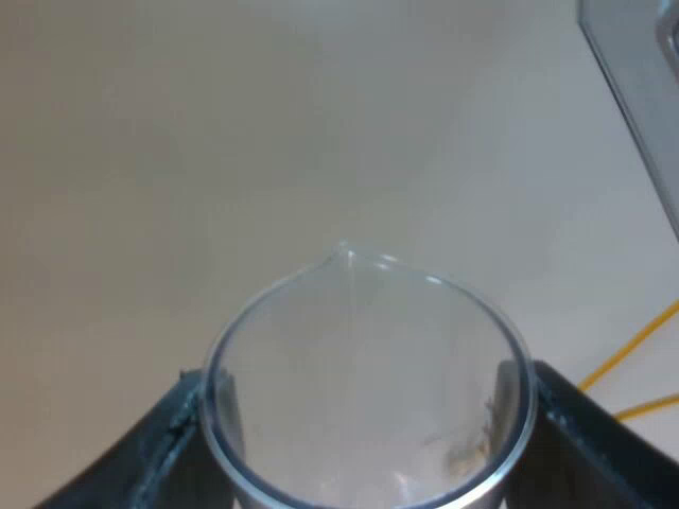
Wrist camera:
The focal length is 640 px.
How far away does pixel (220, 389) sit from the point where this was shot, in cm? 10.8cm.
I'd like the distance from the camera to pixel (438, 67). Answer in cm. 88.8cm.
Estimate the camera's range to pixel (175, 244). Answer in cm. 78.3cm.
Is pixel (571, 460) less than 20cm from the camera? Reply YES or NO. YES.
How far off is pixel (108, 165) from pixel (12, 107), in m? 0.126m.
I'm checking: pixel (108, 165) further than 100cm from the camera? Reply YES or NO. NO.
